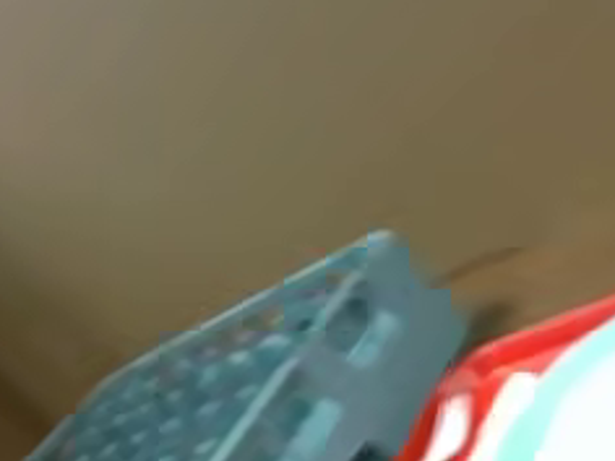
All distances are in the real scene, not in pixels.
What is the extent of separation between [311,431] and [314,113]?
1.022ft

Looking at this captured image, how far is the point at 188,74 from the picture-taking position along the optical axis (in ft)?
2.602

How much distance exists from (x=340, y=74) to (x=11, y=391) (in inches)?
23.65

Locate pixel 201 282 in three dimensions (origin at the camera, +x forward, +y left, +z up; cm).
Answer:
(96.1, 10.8, -5.8)

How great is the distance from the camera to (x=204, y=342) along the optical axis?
840mm

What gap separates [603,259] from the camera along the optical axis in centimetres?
58.2

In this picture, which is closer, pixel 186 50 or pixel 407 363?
pixel 407 363

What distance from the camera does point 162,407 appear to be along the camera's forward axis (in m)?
0.792

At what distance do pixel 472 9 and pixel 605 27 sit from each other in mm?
98

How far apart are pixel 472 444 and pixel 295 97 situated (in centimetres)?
36.3

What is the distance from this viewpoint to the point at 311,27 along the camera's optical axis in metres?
0.696

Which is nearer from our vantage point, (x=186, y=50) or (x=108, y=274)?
(x=186, y=50)

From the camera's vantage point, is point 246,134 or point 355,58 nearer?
point 355,58

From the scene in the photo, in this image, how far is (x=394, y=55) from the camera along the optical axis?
2.204ft

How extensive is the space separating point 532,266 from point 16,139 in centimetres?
57.4

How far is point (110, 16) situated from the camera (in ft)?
2.622

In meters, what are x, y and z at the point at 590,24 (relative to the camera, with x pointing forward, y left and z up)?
(0.575, -0.197, 0.145)

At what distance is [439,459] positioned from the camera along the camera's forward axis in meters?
0.500

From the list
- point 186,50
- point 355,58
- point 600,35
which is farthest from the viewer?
point 186,50

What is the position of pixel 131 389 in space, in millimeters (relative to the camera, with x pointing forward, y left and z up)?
(926, 177, -167)

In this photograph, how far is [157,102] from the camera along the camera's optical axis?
83.2cm

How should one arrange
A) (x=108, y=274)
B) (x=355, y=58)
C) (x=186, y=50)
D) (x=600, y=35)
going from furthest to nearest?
(x=108, y=274)
(x=186, y=50)
(x=355, y=58)
(x=600, y=35)

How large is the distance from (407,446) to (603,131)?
0.914 feet
